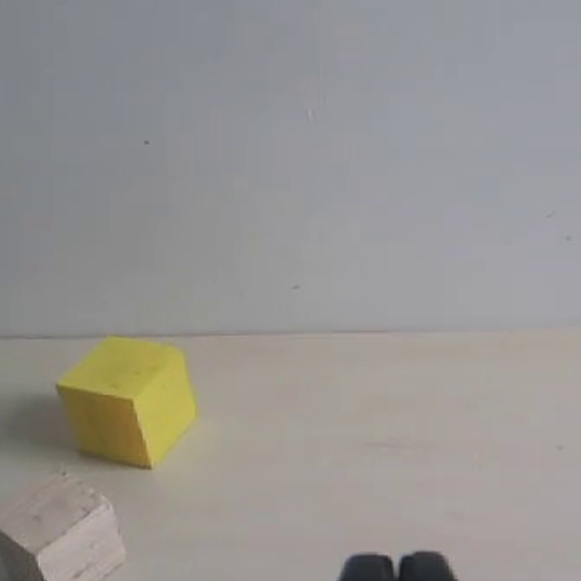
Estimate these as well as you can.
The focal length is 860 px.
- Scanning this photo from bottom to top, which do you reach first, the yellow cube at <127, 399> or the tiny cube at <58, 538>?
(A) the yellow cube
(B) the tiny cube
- B
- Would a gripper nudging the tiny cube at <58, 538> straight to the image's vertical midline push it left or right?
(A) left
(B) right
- B
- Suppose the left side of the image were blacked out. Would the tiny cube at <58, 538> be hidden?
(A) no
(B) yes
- B
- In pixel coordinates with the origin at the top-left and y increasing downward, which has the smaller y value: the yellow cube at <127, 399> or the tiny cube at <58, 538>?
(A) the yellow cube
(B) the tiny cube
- A
